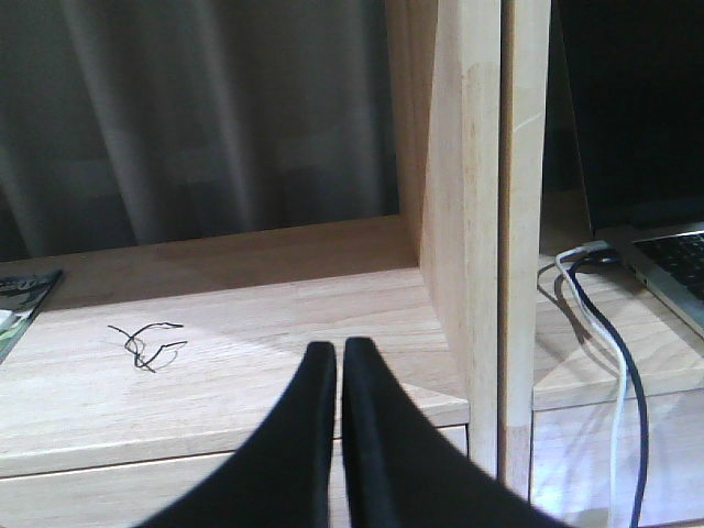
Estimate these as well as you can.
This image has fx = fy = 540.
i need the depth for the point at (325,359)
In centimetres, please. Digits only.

10.4

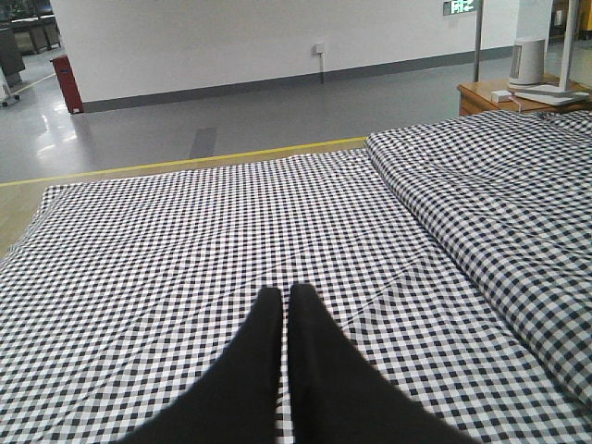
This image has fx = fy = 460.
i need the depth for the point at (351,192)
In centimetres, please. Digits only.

119.5

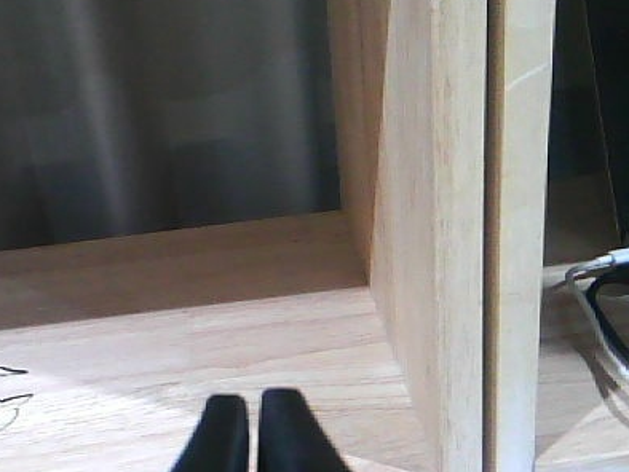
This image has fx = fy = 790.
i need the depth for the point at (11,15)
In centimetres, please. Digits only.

59.0

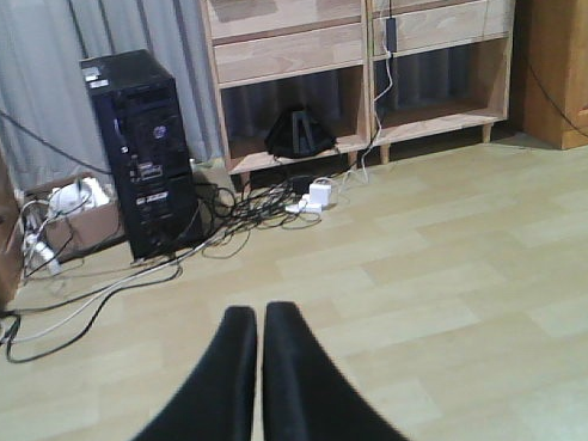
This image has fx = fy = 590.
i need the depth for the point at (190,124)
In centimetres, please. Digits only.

255.2

